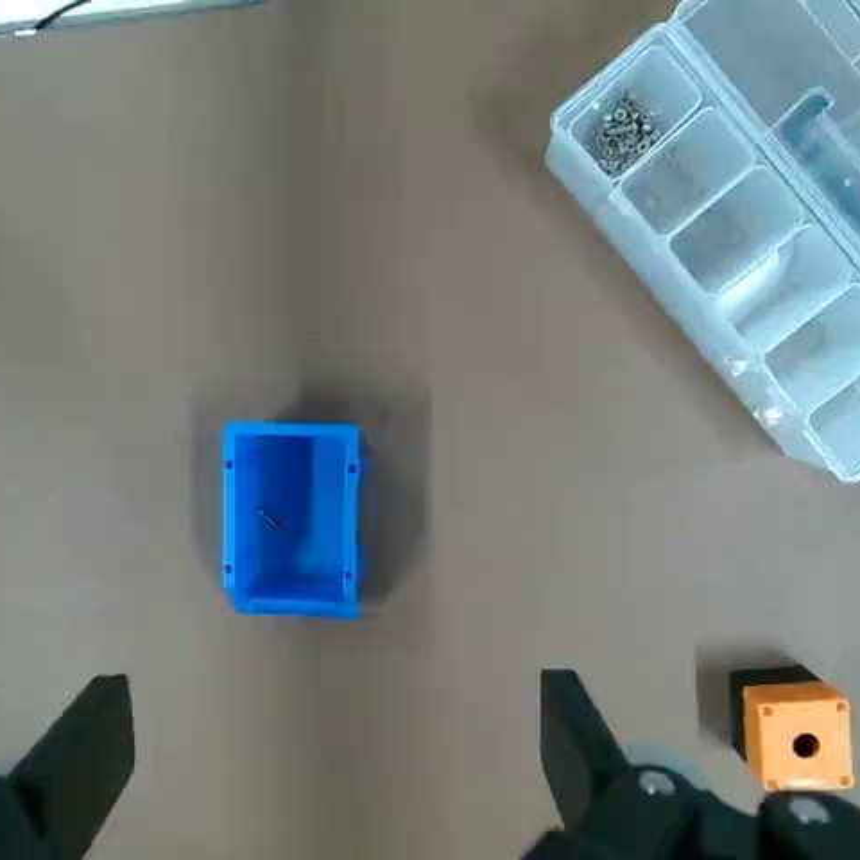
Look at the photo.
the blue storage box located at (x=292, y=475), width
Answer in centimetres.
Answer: I'd say 11.1 centimeters.
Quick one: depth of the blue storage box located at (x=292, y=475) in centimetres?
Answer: Close to 64.5 centimeters.
